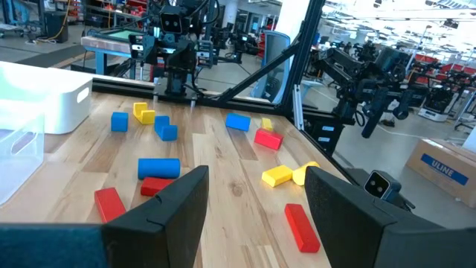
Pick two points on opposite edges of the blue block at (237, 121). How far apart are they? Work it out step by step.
True size ~ 6.3 cm
Edges: (226, 119), (249, 124)
Apparent size = sqrt((249 - 226)**2 + (124 - 119)**2) = 24 px
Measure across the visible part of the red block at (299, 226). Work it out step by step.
True size ~ 7.6 cm
Edges: (289, 204), (312, 252)
Apparent size = sqrt((312 - 289)**2 + (252 - 204)**2) = 53 px
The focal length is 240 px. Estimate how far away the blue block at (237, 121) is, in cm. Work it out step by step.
Distance from the camera = focal length * true size / apparent size = 240 * 6.3 / 24 = 63.0 cm
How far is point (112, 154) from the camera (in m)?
0.414
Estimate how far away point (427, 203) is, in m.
2.193
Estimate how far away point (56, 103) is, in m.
0.405
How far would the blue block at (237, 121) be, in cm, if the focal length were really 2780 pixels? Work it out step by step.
Distance from the camera = focal length * true size / apparent size = 2780 * 6.3 / 24 = 729.8 cm
